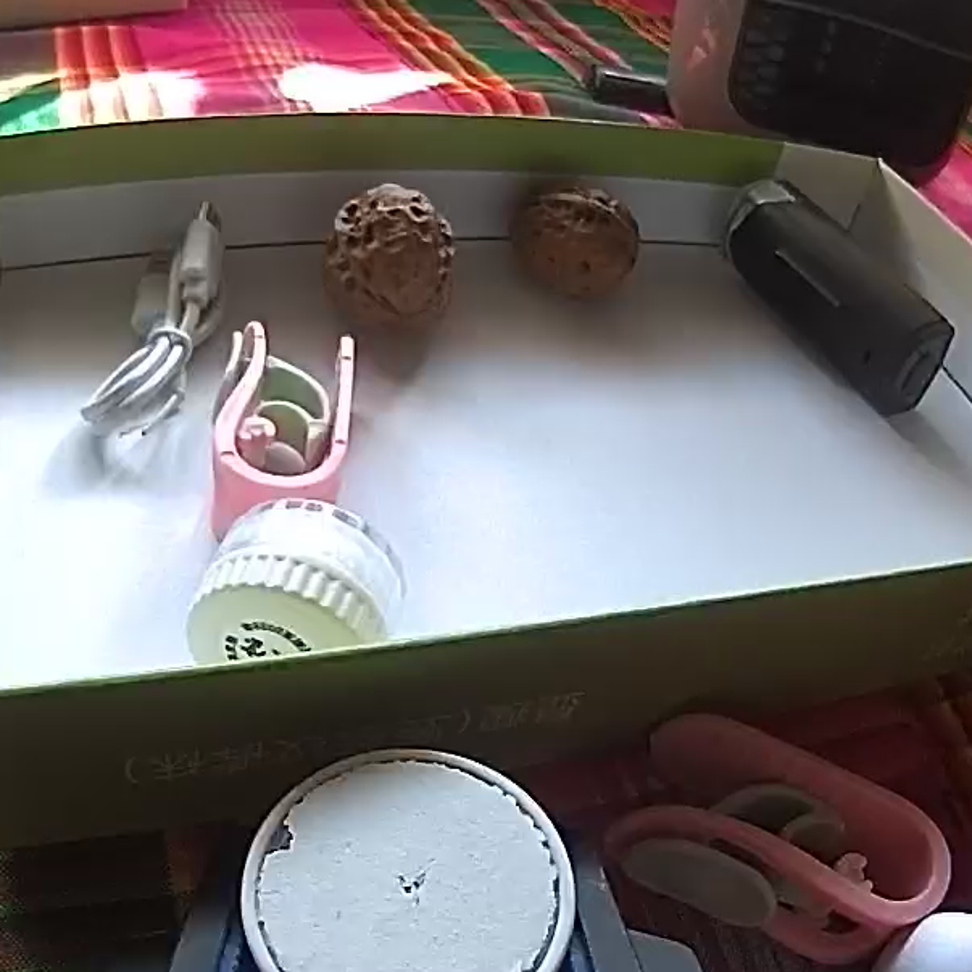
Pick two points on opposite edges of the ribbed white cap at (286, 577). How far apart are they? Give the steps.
Real size: about 2.5 cm
Endpoints: (199, 588), (393, 565)
Apparent size = sqrt((393 - 199)^2 + (588 - 565)^2) = 195 px
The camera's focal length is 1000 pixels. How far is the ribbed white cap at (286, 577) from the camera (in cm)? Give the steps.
Distance = focal length * real size / apparent size = 1000 * 2.5 / 195 = 12.8 cm
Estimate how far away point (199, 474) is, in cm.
17.1
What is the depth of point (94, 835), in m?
0.124
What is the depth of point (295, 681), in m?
0.107
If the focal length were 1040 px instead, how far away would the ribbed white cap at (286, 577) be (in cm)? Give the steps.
Distance = focal length * real size / apparent size = 1040 * 2.5 / 195 = 13.3 cm
